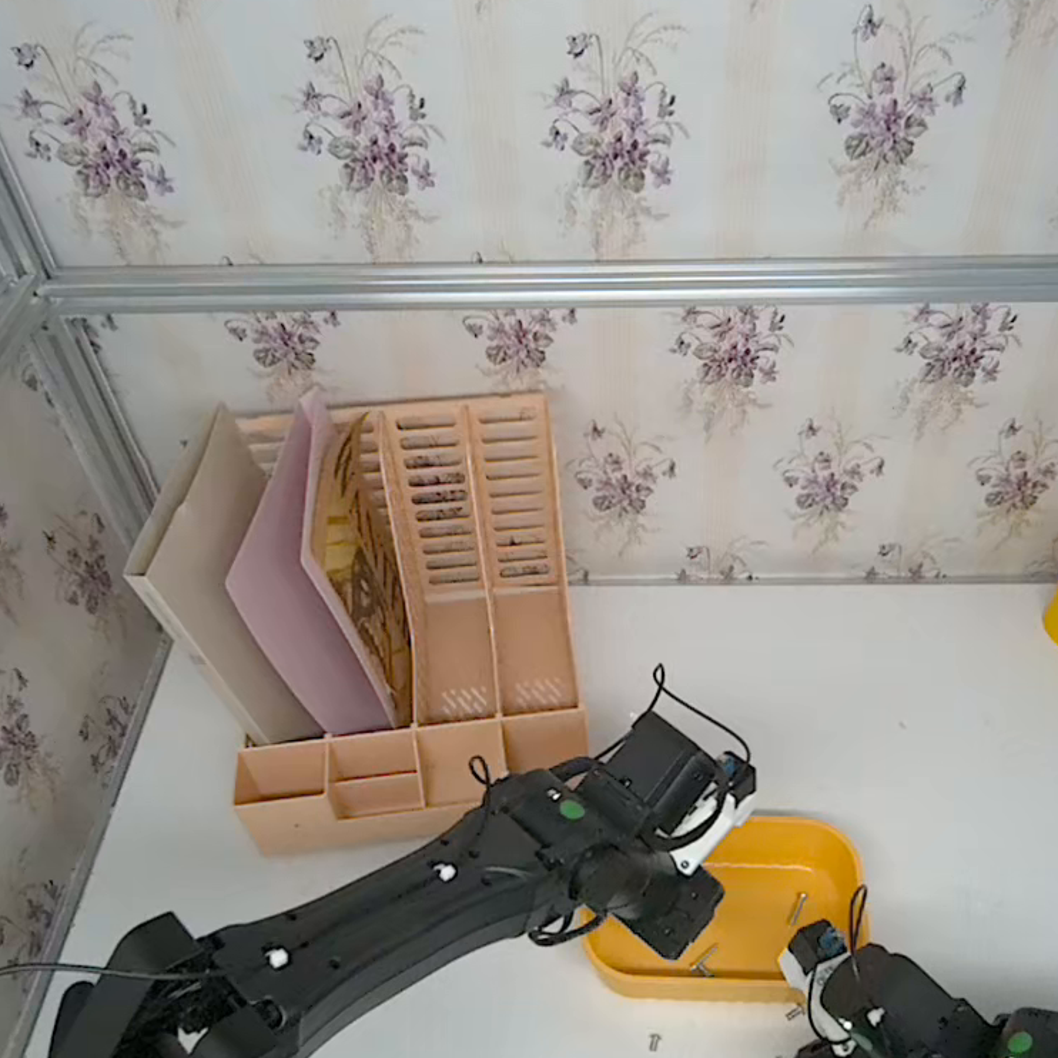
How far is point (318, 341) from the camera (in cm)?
104.7
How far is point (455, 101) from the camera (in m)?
0.872
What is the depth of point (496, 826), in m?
0.580
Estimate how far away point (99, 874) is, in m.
0.994
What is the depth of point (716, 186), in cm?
93.5
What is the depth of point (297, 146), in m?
0.896
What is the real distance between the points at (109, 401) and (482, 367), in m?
0.379
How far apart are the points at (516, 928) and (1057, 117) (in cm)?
81.4
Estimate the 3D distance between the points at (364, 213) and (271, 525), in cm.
30.9
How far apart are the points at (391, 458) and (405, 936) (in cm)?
64.5
